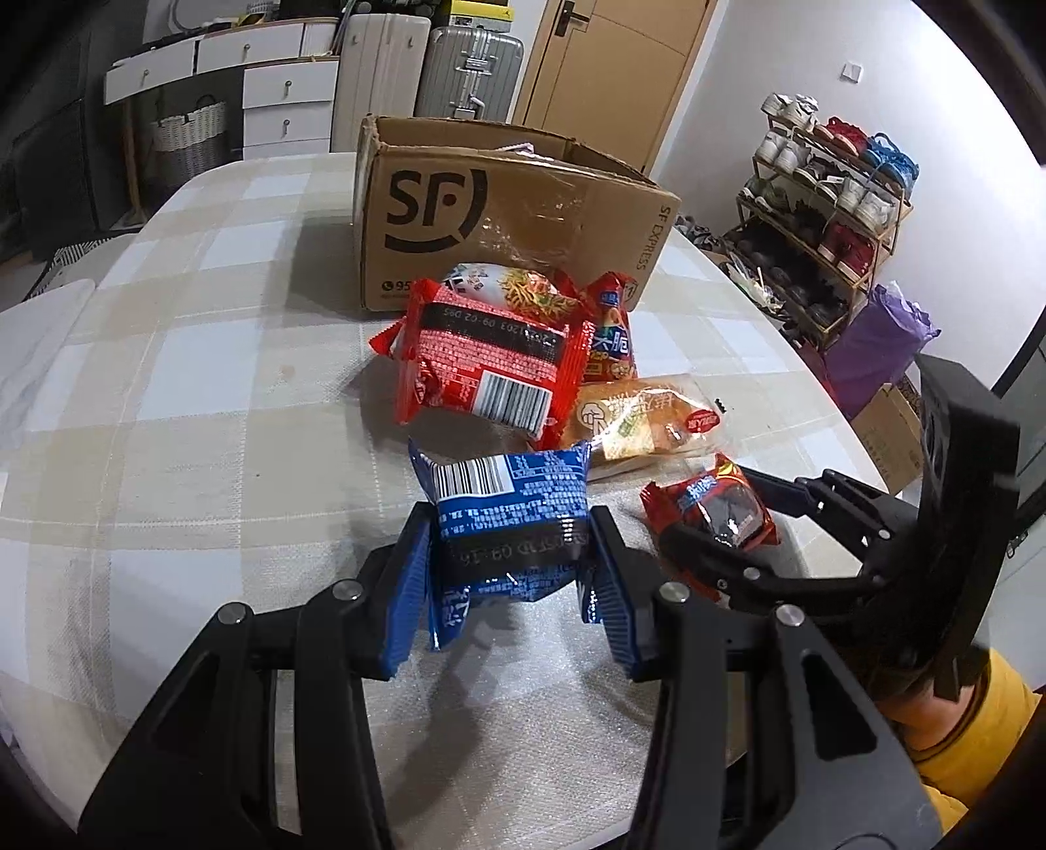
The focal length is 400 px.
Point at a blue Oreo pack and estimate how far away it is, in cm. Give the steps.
Location: (514, 514)
Endpoints: (437, 545), (587, 546)
Size in pixels = √((587 − 437)² + (546 − 545)²) = 150 px
True size ≈ 3.5 cm
Distance = focal length × true size ÷ size in pixels = 400 × 3.5 ÷ 150 = 9.3 cm
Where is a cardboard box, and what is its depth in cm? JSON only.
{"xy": [441, 199], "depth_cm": 17.7}
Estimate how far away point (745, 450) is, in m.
0.242
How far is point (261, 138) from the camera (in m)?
0.942
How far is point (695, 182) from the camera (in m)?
1.836
